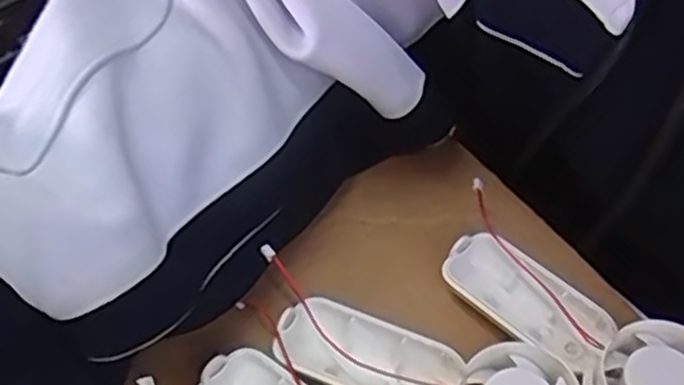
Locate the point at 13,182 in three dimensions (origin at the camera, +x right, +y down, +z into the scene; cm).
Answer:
(-9.2, -0.2, 22.0)

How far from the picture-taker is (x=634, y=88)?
8.98 inches

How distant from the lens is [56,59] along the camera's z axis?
25.4 cm

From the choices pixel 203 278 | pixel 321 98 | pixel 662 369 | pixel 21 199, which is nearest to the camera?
pixel 21 199

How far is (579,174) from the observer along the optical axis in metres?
0.28

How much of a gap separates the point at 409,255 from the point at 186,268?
0.311ft

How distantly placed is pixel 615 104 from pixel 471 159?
107 millimetres

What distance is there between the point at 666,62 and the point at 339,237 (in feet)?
0.50

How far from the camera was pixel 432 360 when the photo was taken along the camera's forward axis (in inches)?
10.45

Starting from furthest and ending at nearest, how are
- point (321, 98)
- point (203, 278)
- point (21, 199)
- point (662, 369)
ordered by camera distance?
point (321, 98) → point (203, 278) → point (662, 369) → point (21, 199)

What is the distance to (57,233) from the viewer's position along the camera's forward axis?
0.21m

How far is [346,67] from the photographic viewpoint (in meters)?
0.28

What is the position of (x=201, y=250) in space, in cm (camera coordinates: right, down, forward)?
(-4.9, 2.1, 26.7)

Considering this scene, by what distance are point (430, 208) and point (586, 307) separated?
0.274 feet

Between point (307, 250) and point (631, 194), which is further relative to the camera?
point (307, 250)

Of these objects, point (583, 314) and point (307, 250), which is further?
point (307, 250)

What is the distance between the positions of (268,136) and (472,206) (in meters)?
0.10

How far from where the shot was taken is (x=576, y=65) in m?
0.25

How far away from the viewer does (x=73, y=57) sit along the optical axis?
0.821 ft

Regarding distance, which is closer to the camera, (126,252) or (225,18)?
(126,252)

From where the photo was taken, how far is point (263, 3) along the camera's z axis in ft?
0.93

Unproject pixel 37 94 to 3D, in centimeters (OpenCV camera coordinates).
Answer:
(-9.6, -3.1, 25.0)

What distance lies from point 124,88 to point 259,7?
0.06m
